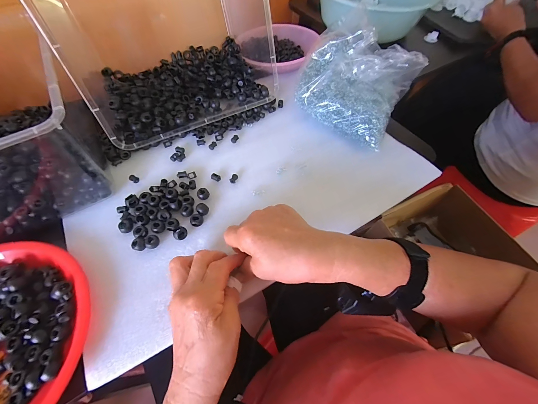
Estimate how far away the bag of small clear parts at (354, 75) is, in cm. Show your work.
Edges: (374, 29), (319, 123)
Physical span ~ 18.3 cm
Apparent span = sqrt((374 - 319)**2 + (123 - 29)**2) = 109 px
Focal length ~ 240 px
Distance = focal length * physical span / apparent span = 240 * 18.3 / 109 = 40.3 cm
